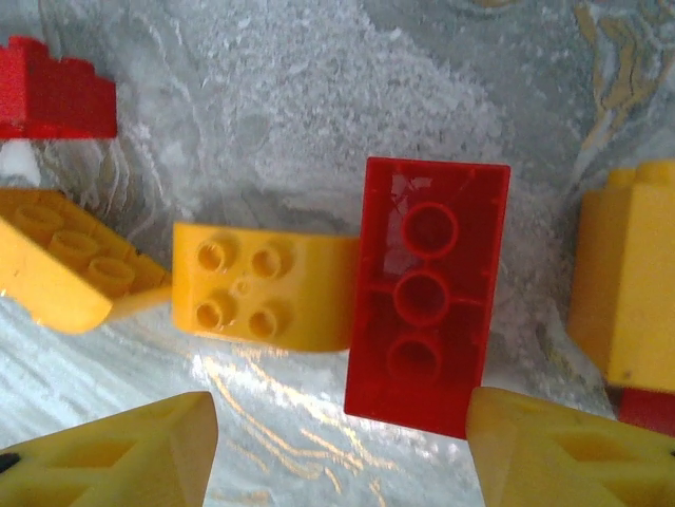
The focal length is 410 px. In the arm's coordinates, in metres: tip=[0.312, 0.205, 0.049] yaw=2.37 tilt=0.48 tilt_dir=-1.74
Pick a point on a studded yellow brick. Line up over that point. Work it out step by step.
Studded yellow brick: at (622, 308)
Going straight down, the gripper lands at: (355, 391)
Error right in the picture: about 0.056 m
Error up in the picture: about 0.025 m
Picture right, in the arm's axes = (cos(yaw), sin(yaw)) = (cos(2.37), sin(2.37)) = (-0.717, 0.697)
Picture up, in the arm's axes = (-sin(yaw), cos(yaw)) = (-0.697, -0.717)
Move = error right * picture right + error up * picture up = 0.056 * (-0.717, 0.697) + 0.025 * (-0.697, -0.717) = (-0.058, 0.021) m
Goal = tip + move = (0.312, 0.205) + (-0.058, 0.021) = (0.254, 0.226) m
Length of the move = sqrt((-0.058)^2 + 0.021^2) = 0.062 m
Lined up before the move (within 0.02 m)? 0.062 >= 0.02, so no
